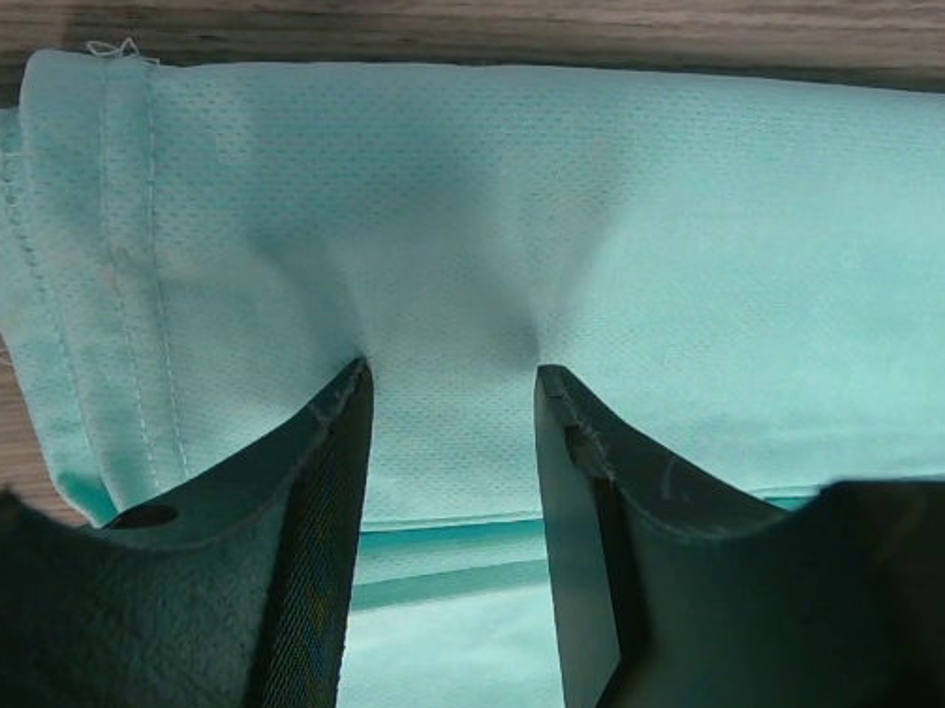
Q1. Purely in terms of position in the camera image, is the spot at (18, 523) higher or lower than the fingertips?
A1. The spot at (18, 523) is lower in the camera image.

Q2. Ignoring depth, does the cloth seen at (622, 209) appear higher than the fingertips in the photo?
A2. Yes.

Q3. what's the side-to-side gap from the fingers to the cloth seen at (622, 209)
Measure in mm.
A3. Approximately 31mm to the right.

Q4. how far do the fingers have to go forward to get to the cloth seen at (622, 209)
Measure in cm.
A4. About 1.6cm, forward only.

